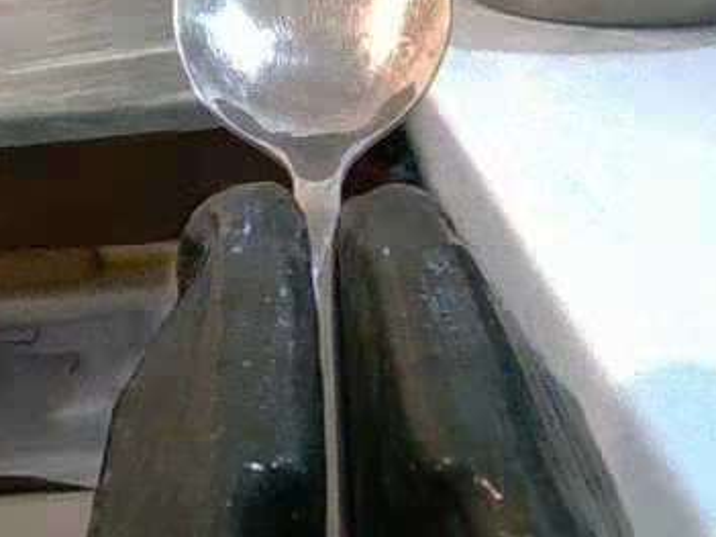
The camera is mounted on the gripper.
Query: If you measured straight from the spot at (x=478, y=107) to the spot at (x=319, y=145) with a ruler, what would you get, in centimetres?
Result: roughly 24.5 cm
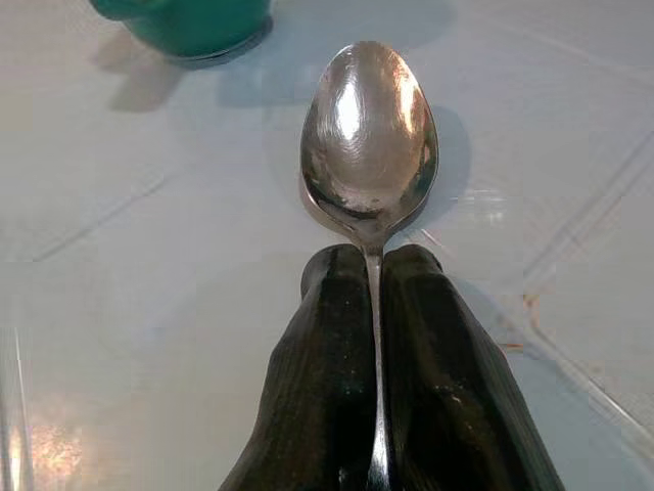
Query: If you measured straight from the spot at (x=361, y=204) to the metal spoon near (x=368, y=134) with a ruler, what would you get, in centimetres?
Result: roughly 2.1 cm
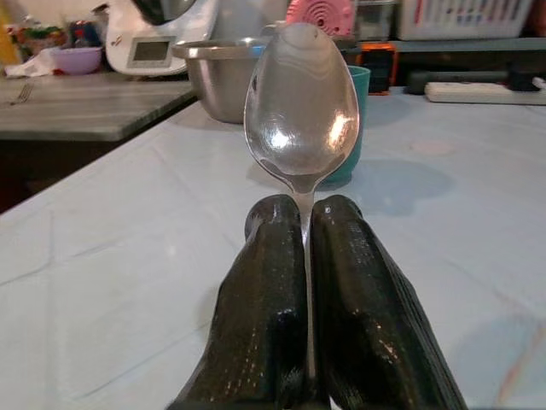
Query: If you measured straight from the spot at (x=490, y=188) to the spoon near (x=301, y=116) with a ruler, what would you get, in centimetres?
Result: roughly 24.4 cm
